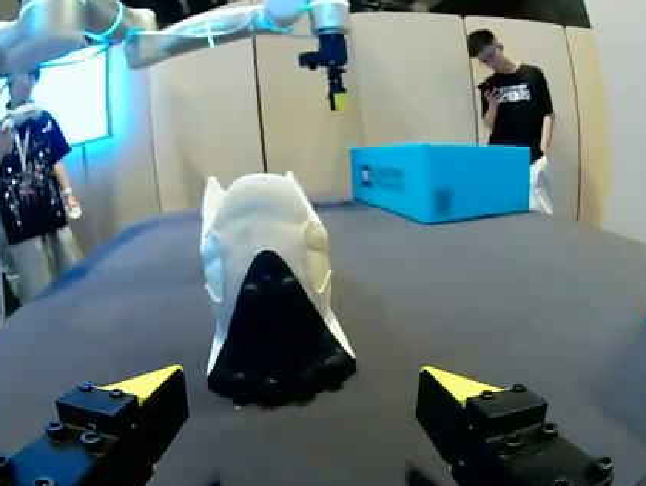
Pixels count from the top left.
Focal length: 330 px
**Which one is closer up, the spot at pixel (568, 198) or the spot at pixel (293, 246)?**
The spot at pixel (293, 246)

**Which one is closer up, the spot at pixel (344, 47) or the spot at pixel (477, 275)?**
The spot at pixel (477, 275)

**Which one is closer up, the spot at pixel (250, 11) or the spot at pixel (410, 463)?**
The spot at pixel (410, 463)

**how far away is the spot at pixel (43, 210) from the camera in this shot
Report lengths in inches.**
43.3 inches

**Roughly how far is the spot at pixel (568, 198) from the spot at pixel (477, 275) in the actual scene, in inches?**
88.3 inches

